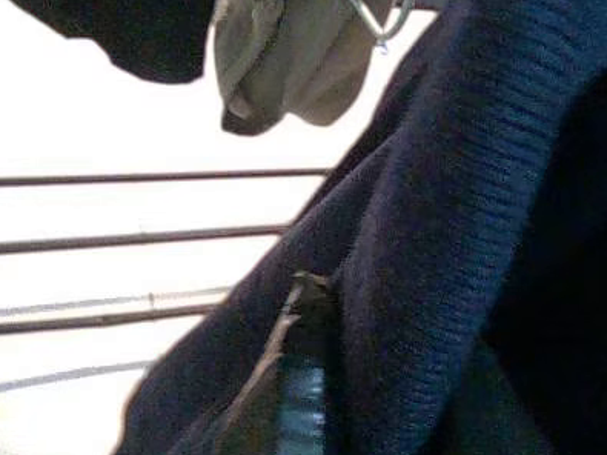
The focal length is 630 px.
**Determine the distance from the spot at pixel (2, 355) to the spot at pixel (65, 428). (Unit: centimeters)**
About 12.1 centimeters

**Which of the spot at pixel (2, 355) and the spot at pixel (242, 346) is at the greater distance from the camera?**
The spot at pixel (2, 355)

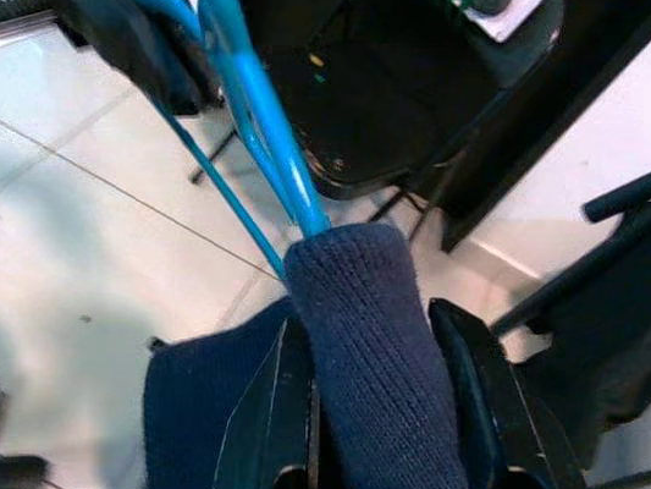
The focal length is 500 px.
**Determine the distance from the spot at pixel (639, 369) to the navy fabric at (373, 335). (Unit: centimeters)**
About 24.6 centimeters

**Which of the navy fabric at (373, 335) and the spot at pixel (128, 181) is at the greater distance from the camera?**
The spot at pixel (128, 181)

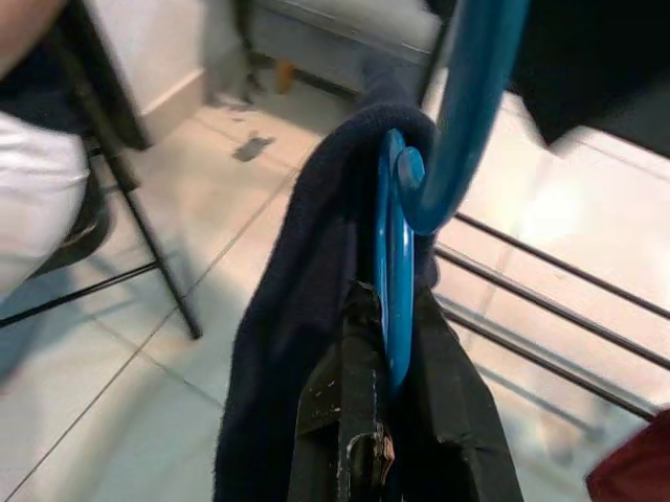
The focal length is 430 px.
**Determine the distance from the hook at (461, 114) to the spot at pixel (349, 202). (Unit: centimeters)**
About 7.1 centimeters

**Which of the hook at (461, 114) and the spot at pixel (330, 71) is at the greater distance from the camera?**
The spot at pixel (330, 71)

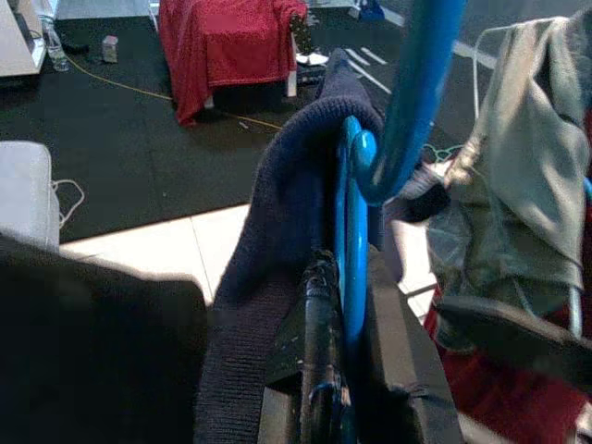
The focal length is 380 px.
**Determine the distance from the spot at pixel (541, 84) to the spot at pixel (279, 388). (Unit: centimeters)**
About 36.2 centimeters

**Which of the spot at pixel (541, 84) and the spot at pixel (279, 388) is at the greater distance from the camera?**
The spot at pixel (541, 84)

